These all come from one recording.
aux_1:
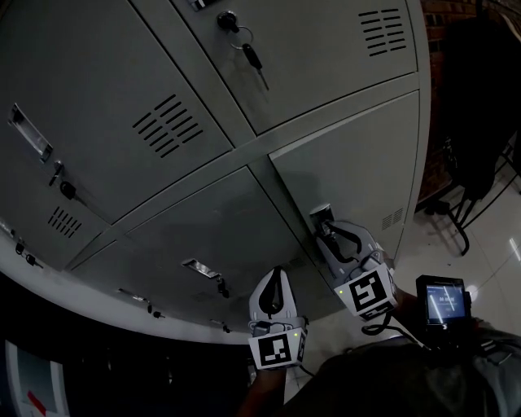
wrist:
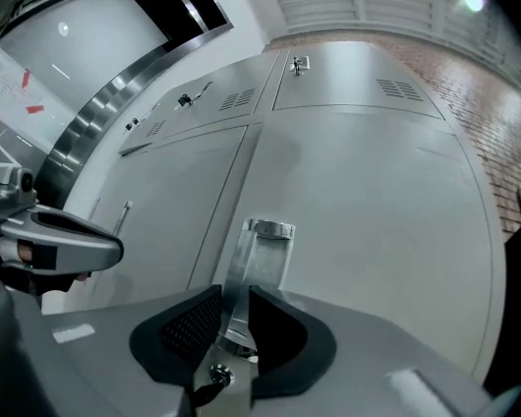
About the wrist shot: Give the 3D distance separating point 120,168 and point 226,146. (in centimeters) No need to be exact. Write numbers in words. Forty-three centimetres.
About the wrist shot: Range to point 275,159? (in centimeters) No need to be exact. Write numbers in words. Sixteen centimetres.
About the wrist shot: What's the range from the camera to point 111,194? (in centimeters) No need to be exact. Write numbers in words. Twenty-nine centimetres.
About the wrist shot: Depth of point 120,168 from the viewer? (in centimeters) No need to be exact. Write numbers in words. Thirty-five centimetres.
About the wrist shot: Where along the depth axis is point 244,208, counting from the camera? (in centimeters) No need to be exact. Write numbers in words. Fifteen centimetres.
